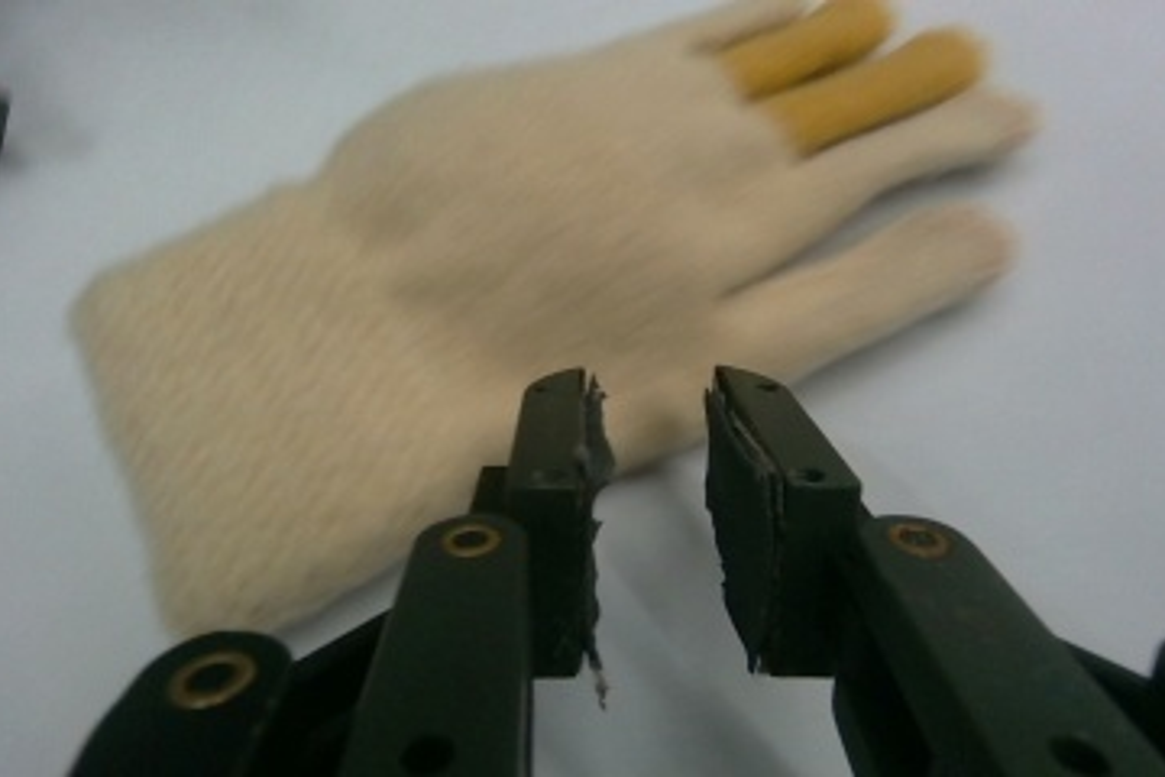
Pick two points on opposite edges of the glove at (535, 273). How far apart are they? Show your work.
Real span ≈ 20.4 cm
Edges: (120, 458), (975, 79)
Apparent span = √((975 - 120)² + (458 - 79)²) = 935 px
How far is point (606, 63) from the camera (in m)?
0.160
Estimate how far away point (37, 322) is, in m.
0.151
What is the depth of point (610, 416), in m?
0.117
